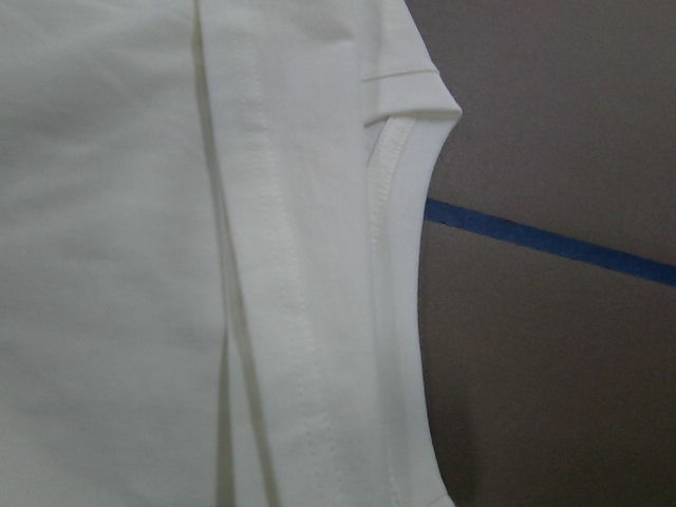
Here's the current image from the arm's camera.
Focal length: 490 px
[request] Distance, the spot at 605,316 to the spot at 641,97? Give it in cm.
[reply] Somewhere around 12.7 centimetres.
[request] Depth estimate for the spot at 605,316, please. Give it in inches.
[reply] 8.1 inches or so.
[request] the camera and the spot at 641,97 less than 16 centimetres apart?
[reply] No
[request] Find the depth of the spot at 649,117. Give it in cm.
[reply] About 25.1 centimetres from the camera.
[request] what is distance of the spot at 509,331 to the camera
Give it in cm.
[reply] Estimated at 19.2 centimetres.
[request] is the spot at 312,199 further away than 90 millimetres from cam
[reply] Yes
